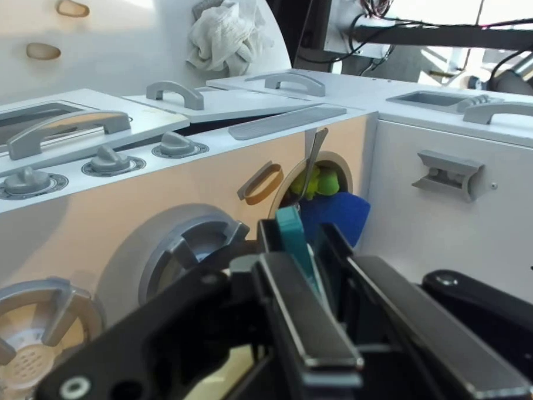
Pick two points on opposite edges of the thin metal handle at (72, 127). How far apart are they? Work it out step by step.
True size ≈ 12.1 cm
Opposite edges: (8, 146), (125, 113)
Apparent size = √((125 - 8)² + (146 - 113)²) = 122 px
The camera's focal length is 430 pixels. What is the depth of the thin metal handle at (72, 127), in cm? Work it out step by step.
Distance = focal length × true size / apparent size = 430 × 12.1 / 122 = 42.6 cm
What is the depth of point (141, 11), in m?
0.791
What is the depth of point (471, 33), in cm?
182.7
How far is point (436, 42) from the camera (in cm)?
194.9
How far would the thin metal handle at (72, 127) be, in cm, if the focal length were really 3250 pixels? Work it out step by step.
Distance = focal length × true size / apparent size = 3250 × 12.1 / 122 = 322.3 cm
